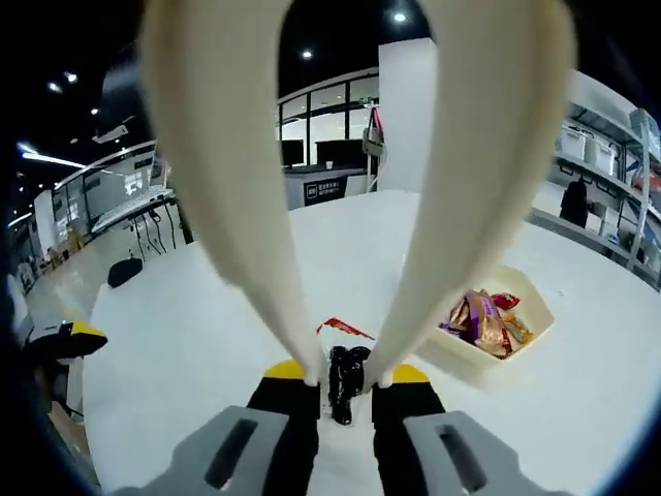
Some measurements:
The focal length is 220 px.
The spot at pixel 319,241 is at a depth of 16.5 in.
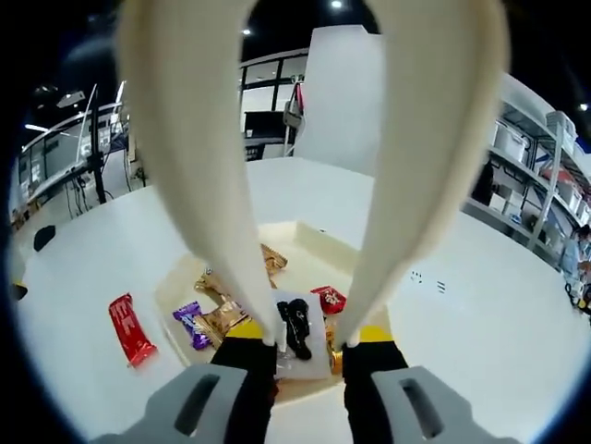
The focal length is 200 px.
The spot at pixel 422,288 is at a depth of 8.6 in.
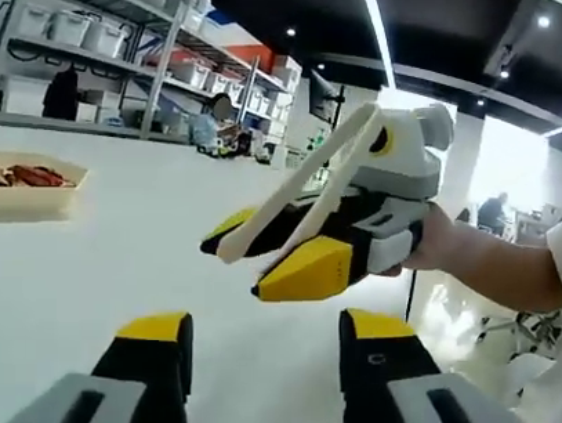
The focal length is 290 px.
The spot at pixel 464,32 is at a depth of 104.9 in.
